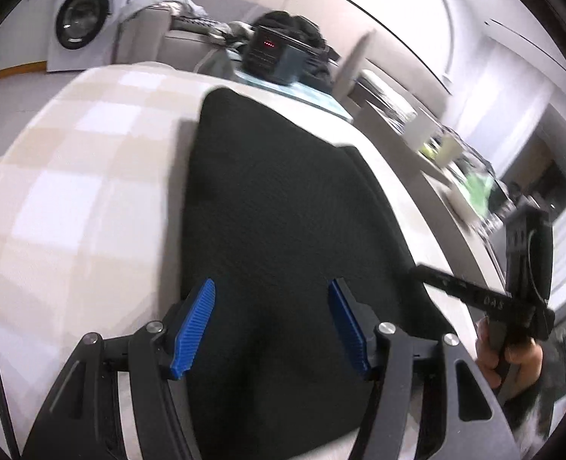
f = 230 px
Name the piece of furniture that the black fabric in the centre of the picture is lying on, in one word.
Table
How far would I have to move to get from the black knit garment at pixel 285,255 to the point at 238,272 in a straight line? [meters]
0.048
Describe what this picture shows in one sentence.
A wide-angle view from a gripper with blue-tipped black fingers shows a piece of black fabric spread on a pale checked table, with a hand holding another black device at the right and assorted items in the background.
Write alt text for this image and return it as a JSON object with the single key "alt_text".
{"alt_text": "Black cloth lying on a pale checked table, seen between the blue-tipped fingers of a gripper, with a hand holding a black device on the right."}
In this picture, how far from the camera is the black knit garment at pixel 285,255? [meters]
0.202
